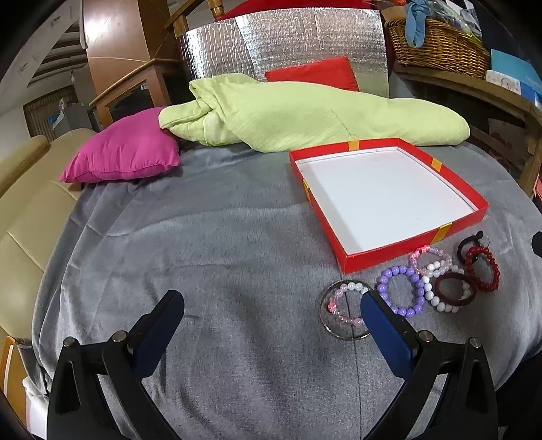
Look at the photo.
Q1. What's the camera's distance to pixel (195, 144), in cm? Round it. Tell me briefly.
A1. From the lens, pixel (195, 144) is about 52 centimeters away.

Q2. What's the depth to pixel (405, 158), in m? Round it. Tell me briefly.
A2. From the viewpoint of this photo, pixel (405, 158) is 0.35 meters away.

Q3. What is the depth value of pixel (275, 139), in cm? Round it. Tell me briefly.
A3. The camera is separated from pixel (275, 139) by 45 centimeters.

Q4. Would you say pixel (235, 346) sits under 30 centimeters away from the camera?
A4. Yes

